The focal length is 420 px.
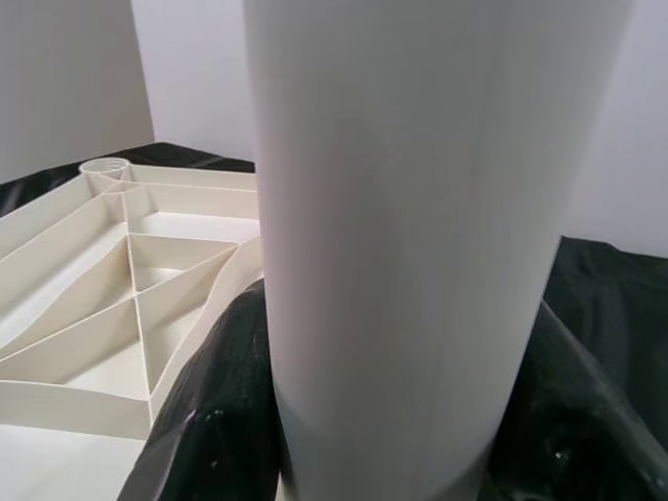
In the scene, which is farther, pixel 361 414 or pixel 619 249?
pixel 619 249

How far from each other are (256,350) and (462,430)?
3.0cm

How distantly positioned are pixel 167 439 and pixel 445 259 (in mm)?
42

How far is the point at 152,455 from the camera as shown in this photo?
54mm

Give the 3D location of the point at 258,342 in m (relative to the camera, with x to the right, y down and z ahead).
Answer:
(-0.011, 0.014, 0.062)

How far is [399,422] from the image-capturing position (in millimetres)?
54

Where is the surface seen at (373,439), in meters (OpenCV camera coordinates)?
(0.005, 0.026, 0.055)

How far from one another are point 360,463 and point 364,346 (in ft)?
0.061

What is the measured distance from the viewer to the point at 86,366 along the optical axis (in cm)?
26.7

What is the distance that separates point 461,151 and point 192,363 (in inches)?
1.87

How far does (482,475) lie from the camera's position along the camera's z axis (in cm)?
6.4

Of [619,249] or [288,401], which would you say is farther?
[619,249]

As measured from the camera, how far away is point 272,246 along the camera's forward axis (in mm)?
55

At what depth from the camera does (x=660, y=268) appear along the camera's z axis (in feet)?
1.366

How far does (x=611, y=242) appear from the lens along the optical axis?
430 millimetres

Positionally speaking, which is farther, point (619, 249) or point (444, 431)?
point (619, 249)

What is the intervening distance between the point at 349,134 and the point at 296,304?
0.071 feet

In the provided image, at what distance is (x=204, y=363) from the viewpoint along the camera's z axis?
0.197ft

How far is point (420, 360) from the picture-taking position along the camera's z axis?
2.03 inches

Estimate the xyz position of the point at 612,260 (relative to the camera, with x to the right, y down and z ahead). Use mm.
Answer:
(287, 16, 434)
